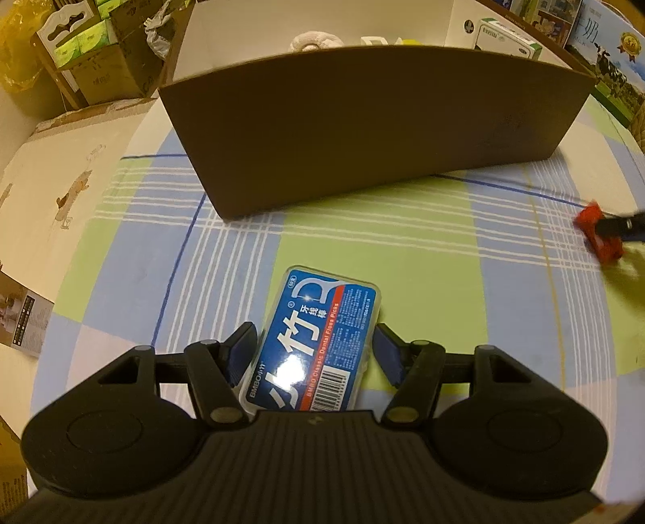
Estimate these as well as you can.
Is point (560,258) less than 12 cm away from where the picture was taken? Return a boolean.
False
Give me the range from the camera to point (107,217). A rough figure will do. Answer in a sentence.
I'd estimate 23 cm.
Which is farther from the spot the photo was taken from, point (465,193) or point (125,310)? Tell me briefly.
Point (465,193).
please estimate depth for point (147,193)
A rough figure will do. Tell me briefly.
Somewhere near 24 cm.
is point (207,136) closer than 20 cm to the camera
Return a boolean.
True
What's the depth of point (517,344) in this frame? A rough figure will do. Answer in a sentence.
Point (517,344) sits about 17 cm away.
